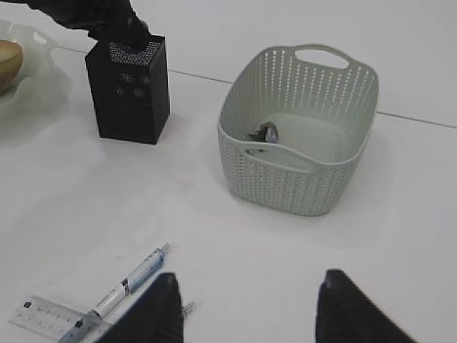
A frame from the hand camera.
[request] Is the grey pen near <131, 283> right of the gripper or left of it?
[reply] I'd say left.
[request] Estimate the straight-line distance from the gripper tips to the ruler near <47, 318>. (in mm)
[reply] It's 346 mm.
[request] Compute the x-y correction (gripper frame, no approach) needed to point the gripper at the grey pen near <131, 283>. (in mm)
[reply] Move the gripper 102 mm left and 192 mm down.
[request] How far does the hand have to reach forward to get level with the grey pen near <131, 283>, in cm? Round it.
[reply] Approx. 27 cm.
